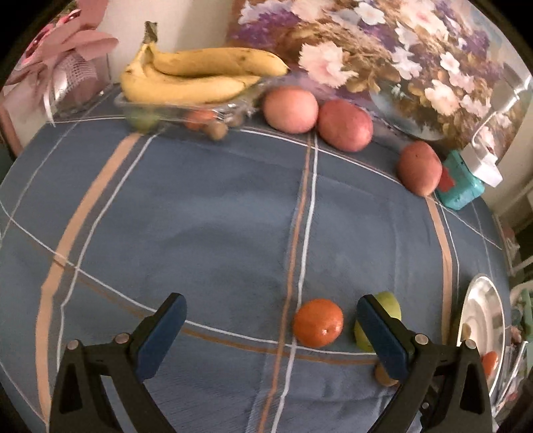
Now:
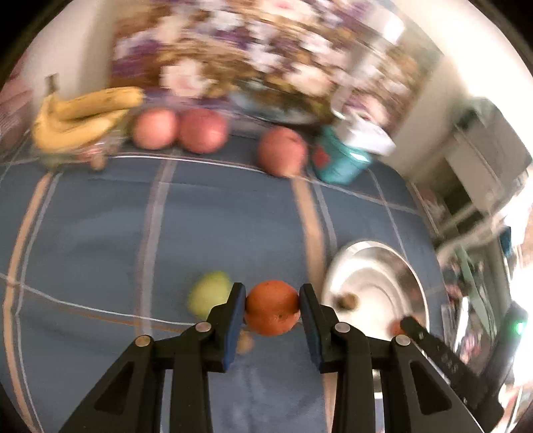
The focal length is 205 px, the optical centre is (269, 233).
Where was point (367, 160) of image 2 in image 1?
[482, 191]
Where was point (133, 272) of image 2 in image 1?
[279, 283]
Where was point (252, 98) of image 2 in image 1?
[391, 103]
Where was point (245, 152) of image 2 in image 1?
[382, 159]
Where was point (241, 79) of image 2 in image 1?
[383, 80]
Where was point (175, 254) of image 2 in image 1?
[335, 266]
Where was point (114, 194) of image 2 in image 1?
[245, 173]
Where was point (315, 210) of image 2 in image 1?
[445, 236]
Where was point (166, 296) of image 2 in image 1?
hidden
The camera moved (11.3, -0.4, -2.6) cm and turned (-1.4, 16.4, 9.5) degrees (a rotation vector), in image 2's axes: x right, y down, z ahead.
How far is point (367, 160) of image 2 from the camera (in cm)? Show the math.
In image 1: (482, 191)
Lens distortion: too large to triangulate
Estimated depth ≈ 32.4 cm
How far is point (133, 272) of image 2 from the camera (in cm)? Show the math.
In image 1: (279, 283)
Lens distortion: too large to triangulate
Estimated depth ≈ 17.9 cm
